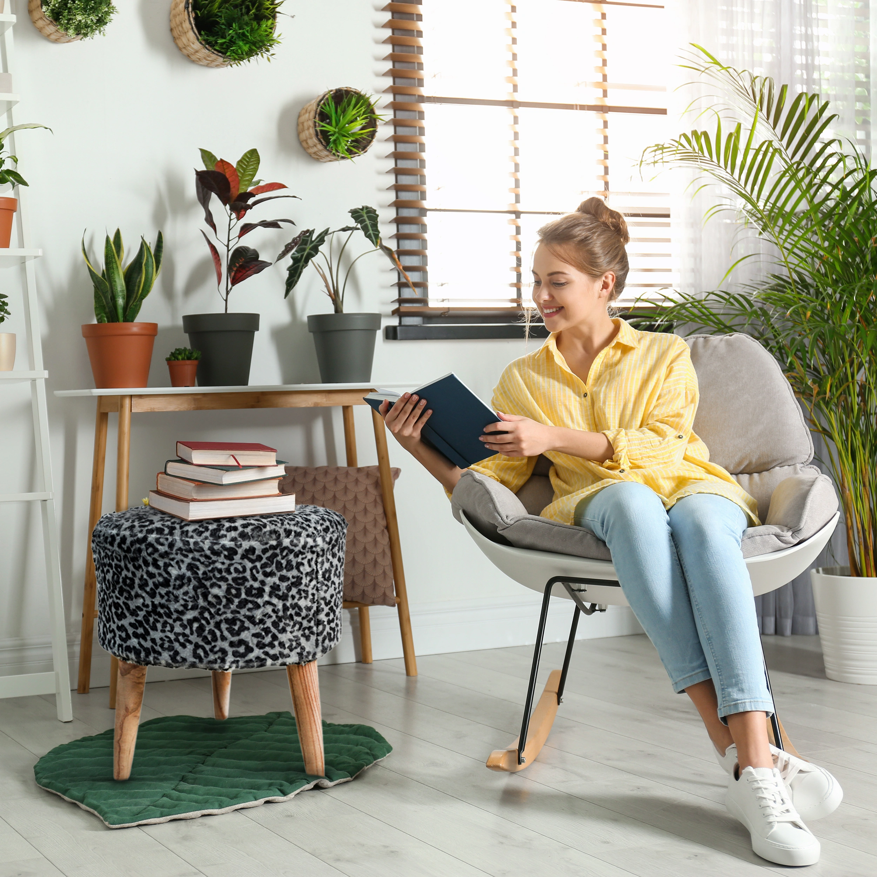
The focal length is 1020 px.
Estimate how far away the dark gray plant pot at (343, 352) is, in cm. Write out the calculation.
Edge pixels: (307, 322), (380, 322)
Actual span: about 18.9 cm
Apparent span = 380 - 307 = 73 px
Distance from the camera = focal length * actual span / apparent span = 1020 * 18.9 / 73 = 264.1 cm
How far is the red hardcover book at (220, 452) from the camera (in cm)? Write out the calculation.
Edge pixels: (176, 452), (275, 455)
Actual span: about 17.7 cm
Apparent span = sqrt((275 - 176)^2 + (455 - 452)^2) = 99 px
Distance from the camera = focal length * actual span / apparent span = 1020 * 17.7 / 99 = 182.4 cm
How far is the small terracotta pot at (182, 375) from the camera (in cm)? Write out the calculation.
Edge pixels: (166, 361), (198, 361)
Actual span: about 8.0 cm
Apparent span = 198 - 166 = 32 px
Distance from the camera = focal length * actual span / apparent span = 1020 * 8.0 / 32 = 255.0 cm
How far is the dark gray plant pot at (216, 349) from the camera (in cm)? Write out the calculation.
Edge pixels: (183, 330), (258, 330)
Actual span: about 18.7 cm
Apparent span = 258 - 183 = 75 px
Distance from the camera = focal length * actual span / apparent span = 1020 * 18.7 / 75 = 254.3 cm
